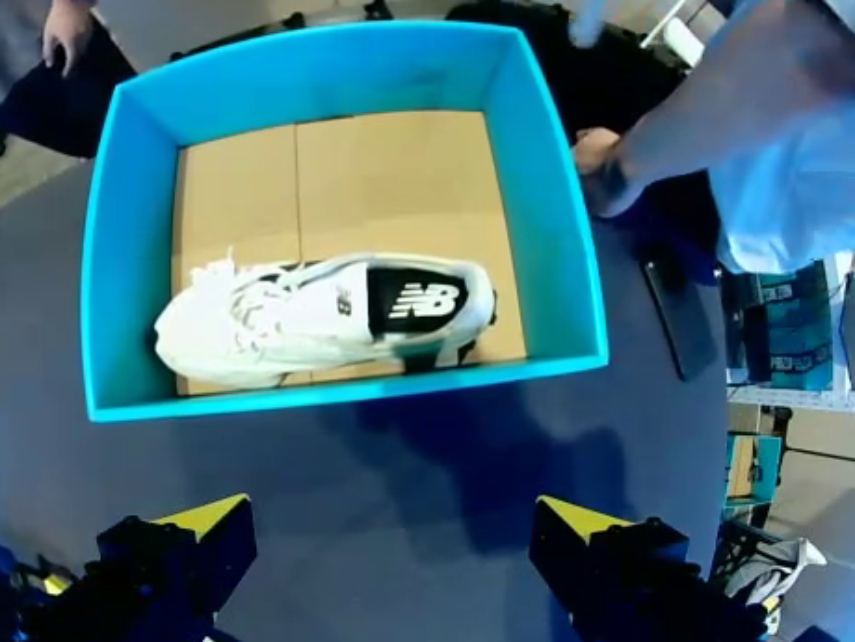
(1) Which of the dark insole or the black phone would come nearer the other if slid leftward in the camera's view?
Solution: The black phone
(2) If the black phone gets picked up only if it is not closer to the camera than the dark insole, does the black phone get picked up?
Solution: Yes
(3) If the dark insole and the black phone were towed in a line straight toward the camera, would the dark insole be in front?
Solution: Yes
(4) For someone opposite the camera, to bring the black phone closer to the teal shoebox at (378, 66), should I say move it to your left or right?
Solution: Right
(5) If a gripper is opened to exactly fit the dark insole and then used on the white sneaker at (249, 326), would the opening be too narrow or too wide?
Solution: Too narrow
(6) If the white sneaker started tipping sideways toward the teal shoebox, which side of the white sneaker, right or left as the camera sees it, would need a brace?
Solution: Right
